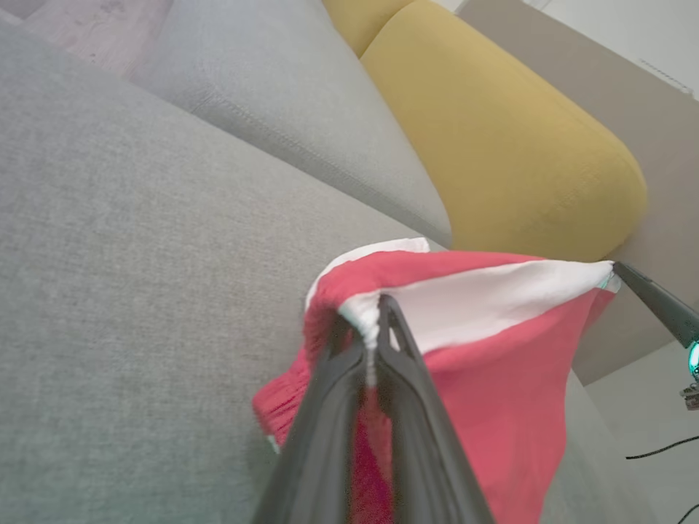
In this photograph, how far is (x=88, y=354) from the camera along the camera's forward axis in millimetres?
120

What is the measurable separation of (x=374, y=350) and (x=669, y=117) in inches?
44.58

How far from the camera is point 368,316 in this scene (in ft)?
0.284

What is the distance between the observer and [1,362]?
4.09 inches

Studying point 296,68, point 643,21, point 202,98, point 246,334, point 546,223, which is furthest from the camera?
point 643,21

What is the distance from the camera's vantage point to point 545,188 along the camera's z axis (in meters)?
0.675

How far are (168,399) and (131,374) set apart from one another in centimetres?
1.5

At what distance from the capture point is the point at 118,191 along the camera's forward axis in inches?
6.82

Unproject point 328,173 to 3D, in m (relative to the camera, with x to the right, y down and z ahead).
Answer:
(-0.029, -0.128, 0.522)

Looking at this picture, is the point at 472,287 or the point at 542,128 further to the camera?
the point at 542,128

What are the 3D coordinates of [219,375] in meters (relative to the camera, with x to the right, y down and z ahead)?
(-0.053, 0.046, 0.145)

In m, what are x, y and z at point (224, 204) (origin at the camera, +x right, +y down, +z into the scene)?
(-0.075, -0.034, 0.219)

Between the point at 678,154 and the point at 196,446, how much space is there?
3.602ft

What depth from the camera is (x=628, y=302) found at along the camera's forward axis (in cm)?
75.8

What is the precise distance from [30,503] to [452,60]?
3.887ft

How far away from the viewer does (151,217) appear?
0.176 m

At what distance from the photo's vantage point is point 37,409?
0.336ft

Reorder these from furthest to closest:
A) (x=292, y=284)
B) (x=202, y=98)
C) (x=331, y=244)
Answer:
(x=202, y=98) > (x=331, y=244) > (x=292, y=284)

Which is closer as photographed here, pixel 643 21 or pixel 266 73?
pixel 266 73

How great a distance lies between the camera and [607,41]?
1.284m

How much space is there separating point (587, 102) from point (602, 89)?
0.048 m

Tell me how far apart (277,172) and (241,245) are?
0.418 feet

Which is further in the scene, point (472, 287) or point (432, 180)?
point (432, 180)
